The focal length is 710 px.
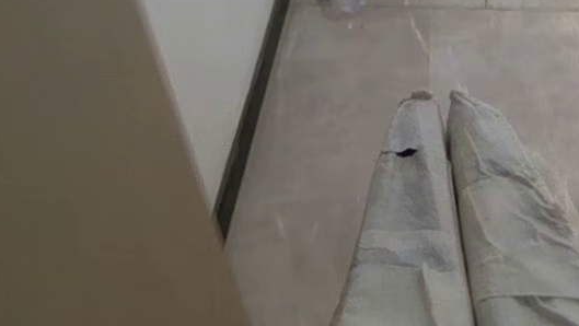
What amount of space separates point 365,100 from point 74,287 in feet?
2.92

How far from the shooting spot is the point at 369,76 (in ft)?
3.79

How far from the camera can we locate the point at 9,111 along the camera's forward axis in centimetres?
22.3

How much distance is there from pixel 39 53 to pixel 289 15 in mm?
1081

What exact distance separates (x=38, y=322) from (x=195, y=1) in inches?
26.18

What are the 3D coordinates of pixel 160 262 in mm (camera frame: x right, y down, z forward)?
(-57, 45, 333)

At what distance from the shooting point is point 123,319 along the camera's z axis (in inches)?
11.84

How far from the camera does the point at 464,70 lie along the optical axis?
114.2cm

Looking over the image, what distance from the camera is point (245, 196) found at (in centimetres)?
101.6

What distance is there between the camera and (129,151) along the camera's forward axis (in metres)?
0.30

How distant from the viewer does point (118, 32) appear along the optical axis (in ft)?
0.95

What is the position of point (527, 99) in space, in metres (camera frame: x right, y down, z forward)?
(0.371, -0.099, 1.078)

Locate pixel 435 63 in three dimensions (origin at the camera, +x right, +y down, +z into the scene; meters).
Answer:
(0.242, -0.163, 1.159)

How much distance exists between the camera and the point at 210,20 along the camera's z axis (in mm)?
918

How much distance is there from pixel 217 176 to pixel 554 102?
52.5cm

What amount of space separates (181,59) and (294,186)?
275 mm

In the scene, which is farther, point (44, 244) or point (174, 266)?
point (174, 266)

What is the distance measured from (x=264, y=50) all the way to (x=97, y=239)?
0.92 meters

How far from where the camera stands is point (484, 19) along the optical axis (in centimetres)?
122.6
